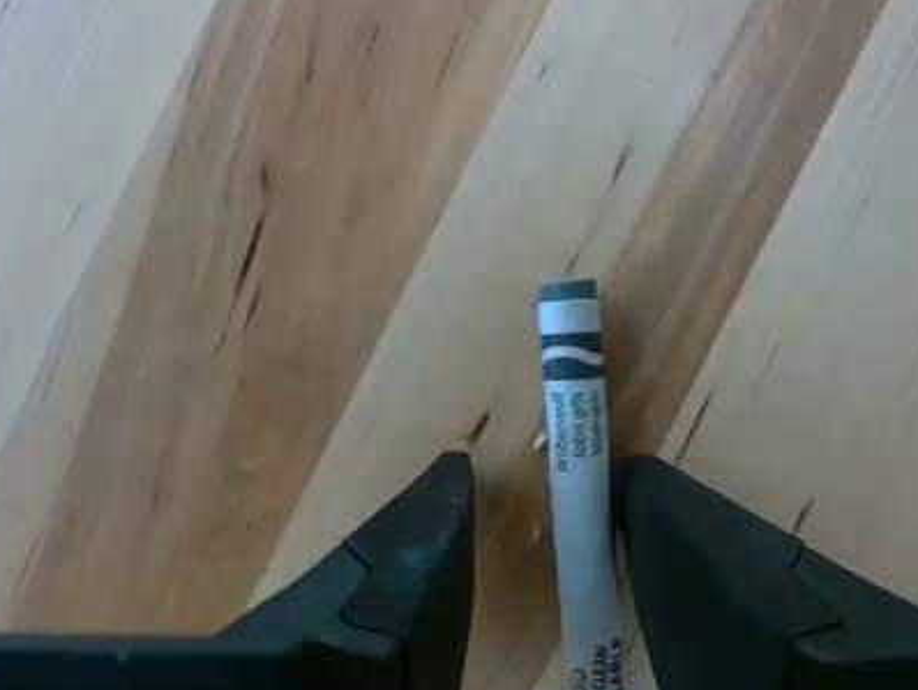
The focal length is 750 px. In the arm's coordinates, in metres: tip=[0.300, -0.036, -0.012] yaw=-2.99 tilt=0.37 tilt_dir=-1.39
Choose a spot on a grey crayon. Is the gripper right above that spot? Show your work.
Grey crayon: at (577, 471)
Going straight down, the gripper lands at: (560, 491)
Gap right in the image ≈ 0.002 m
Gap up in the image ≈ 0.004 m
Image right, in the arm's axes = (cos(yaw), sin(yaw)) = (cos(-2.99), sin(-2.99)) = (-0.989, -0.151)
Image up, in the arm's axes = (-sin(yaw), cos(yaw)) = (0.151, -0.989)
Move = gap right * image right + gap up * image up = 0.002 * (-0.989, -0.151) + 0.004 * (0.151, -0.989) = (-0.001, -0.004) m
Target = tip + move = (0.300, -0.036) + (-0.001, -0.004) = (0.299, -0.040) m
Length of the move = sqrt((-0.001)^2 + (-0.004)^2) = 0.004 m
Lined up (within 0.02 m)? 0.004 < 0.02, so yes
